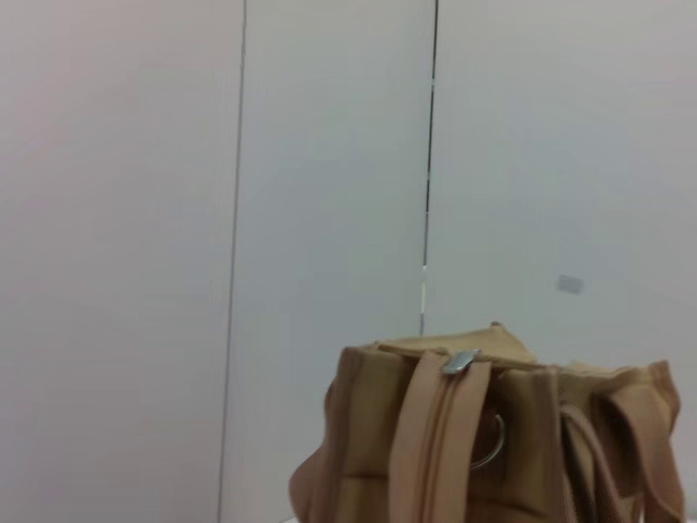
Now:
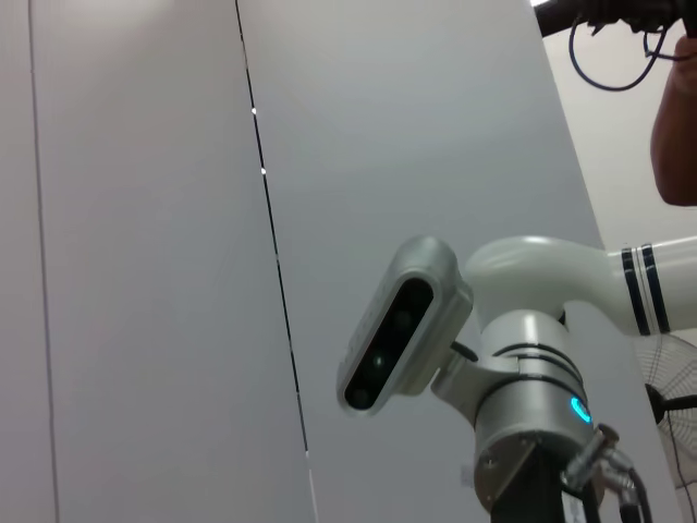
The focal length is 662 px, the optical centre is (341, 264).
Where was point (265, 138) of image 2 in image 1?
out of view
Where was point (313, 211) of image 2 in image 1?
[480, 18]
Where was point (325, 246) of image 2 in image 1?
[484, 55]
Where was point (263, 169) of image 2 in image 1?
out of view
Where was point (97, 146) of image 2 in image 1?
out of view
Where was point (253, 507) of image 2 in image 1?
[374, 263]
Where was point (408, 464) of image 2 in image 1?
[512, 264]
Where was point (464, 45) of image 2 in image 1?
out of view
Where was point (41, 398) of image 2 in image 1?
[234, 125]
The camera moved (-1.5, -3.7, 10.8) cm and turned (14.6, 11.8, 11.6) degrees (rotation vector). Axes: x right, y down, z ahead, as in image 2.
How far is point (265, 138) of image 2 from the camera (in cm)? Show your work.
Match in image 1: out of view, so can't triangulate
Depth by eye ~ 94.6 cm
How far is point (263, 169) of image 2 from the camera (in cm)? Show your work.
Match in image 1: out of view, so can't triangulate
Depth by eye ~ 93.9 cm
